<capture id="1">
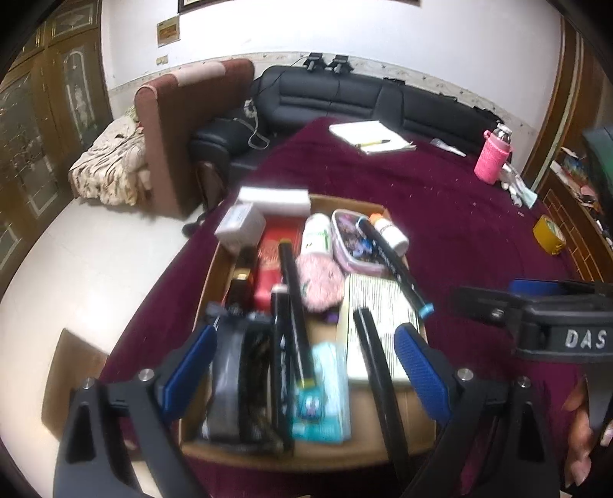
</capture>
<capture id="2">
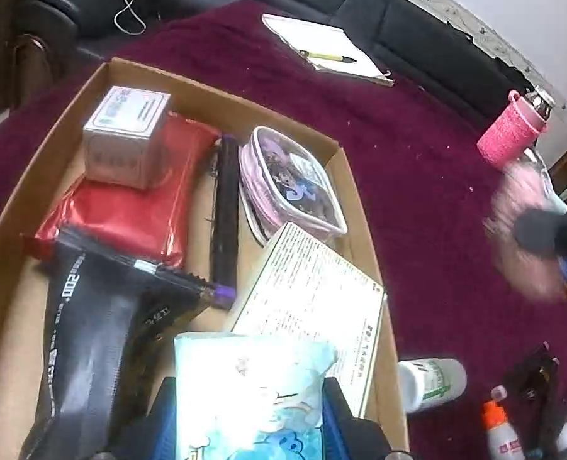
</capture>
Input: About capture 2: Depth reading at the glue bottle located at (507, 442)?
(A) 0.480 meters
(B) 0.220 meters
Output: (B)
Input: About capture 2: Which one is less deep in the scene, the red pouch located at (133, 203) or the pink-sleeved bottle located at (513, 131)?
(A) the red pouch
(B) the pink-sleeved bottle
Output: (A)
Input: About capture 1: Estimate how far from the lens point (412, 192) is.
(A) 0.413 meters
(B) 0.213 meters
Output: (A)
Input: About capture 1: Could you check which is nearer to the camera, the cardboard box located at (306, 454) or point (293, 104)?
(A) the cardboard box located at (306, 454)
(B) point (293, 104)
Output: (A)
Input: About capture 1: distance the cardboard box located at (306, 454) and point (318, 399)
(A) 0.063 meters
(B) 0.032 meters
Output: (A)
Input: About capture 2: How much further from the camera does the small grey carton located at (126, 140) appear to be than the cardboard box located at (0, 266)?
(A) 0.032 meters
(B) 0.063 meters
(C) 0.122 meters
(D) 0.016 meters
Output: (A)
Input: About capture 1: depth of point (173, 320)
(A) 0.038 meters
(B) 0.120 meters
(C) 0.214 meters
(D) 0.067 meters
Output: (C)
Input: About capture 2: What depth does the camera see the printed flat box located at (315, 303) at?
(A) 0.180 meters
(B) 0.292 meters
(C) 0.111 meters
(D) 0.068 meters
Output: (A)
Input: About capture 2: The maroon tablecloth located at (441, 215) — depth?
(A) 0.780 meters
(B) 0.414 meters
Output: (B)
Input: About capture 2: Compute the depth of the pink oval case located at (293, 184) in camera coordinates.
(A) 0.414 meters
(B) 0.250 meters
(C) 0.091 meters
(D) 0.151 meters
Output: (B)
